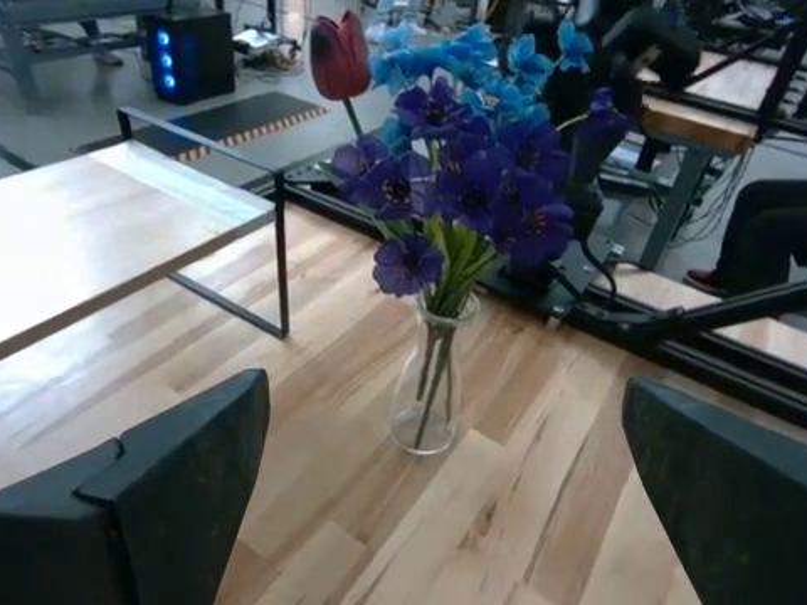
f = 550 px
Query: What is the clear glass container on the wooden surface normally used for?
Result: Holding flowers.
Query: gripper to the dark red rosebud at (338, 54): go left or go right?
Result: Left
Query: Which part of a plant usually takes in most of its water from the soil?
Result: The roots take in most of a plant's water.
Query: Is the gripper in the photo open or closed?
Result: The gripper is open.
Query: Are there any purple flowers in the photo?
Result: Yes, there are.
